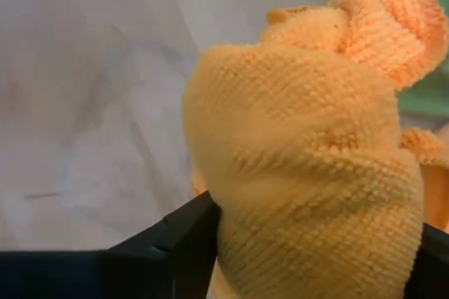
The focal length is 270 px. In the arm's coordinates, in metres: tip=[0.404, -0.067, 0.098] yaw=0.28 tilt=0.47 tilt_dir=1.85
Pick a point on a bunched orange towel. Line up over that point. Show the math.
Bunched orange towel: at (313, 167)
Spot straight below the gripper: (286, 196)
Gap right in the image ≈ 0.002 m
Gap up in the image ≈ 0.009 m
Image right, in the arm's axes = (cos(yaw), sin(yaw)) = (cos(0.28), sin(0.28)) = (0.961, 0.276)
Image up, in the arm's axes = (-sin(yaw), cos(yaw)) = (-0.276, 0.961)
Move = gap right * image right + gap up * image up = 0.002 * (0.961, 0.276) + 0.009 * (-0.276, 0.961) = (-0.001, 0.009) m
Goal = tip + move = (0.404, -0.067) + (-0.001, 0.009) = (0.403, -0.058) m
Length of the move = sqrt((-0.001)^2 + 0.009^2) = 0.009 m
Already lined up (within 0.02 m)? 0.009 < 0.02, so yes
